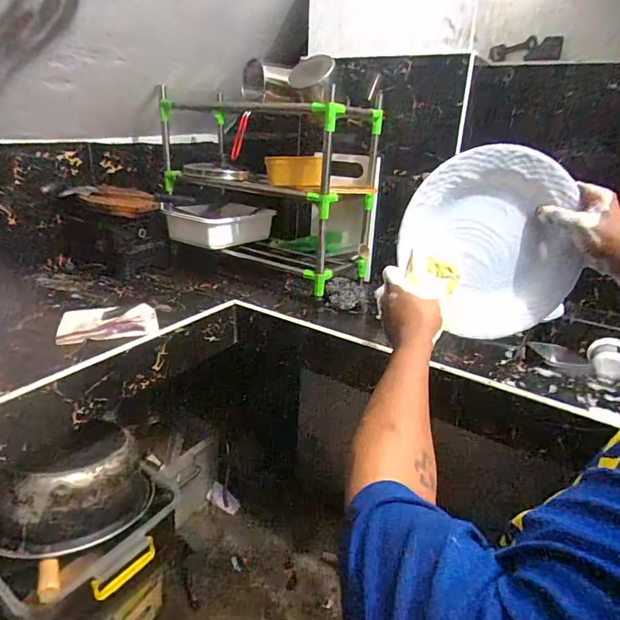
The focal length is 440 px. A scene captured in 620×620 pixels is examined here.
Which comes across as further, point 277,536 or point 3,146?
point 277,536

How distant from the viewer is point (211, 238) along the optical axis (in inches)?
47.98

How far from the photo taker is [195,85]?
145.3 cm

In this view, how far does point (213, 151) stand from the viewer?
170.9 centimetres

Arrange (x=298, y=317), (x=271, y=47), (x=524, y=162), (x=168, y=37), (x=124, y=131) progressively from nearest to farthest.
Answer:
(x=524, y=162)
(x=298, y=317)
(x=168, y=37)
(x=124, y=131)
(x=271, y=47)

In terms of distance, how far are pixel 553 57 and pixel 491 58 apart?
0.486 ft

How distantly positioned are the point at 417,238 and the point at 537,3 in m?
0.949

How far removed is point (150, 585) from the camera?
1.314m

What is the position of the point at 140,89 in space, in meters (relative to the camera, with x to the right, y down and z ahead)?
(-0.478, -0.622, 1.246)

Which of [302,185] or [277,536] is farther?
[277,536]

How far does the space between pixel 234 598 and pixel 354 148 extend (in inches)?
56.26

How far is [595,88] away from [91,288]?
1.355m

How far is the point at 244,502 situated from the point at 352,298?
1.028 meters

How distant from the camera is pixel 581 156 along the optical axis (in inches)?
43.69

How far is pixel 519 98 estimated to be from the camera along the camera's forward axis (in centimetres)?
111.8

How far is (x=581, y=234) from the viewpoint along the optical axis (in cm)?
58.8

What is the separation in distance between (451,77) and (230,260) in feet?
2.575

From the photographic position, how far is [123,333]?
3.077ft

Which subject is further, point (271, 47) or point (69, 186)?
point (271, 47)

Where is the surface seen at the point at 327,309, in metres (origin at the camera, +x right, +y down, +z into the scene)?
(0.044, -0.002, 1.129)

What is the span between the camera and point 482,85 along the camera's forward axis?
43.64 inches

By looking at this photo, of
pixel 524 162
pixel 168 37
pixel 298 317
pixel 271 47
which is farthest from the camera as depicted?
pixel 271 47

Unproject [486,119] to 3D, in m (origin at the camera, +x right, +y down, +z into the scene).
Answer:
(0.457, -0.496, 1.147)
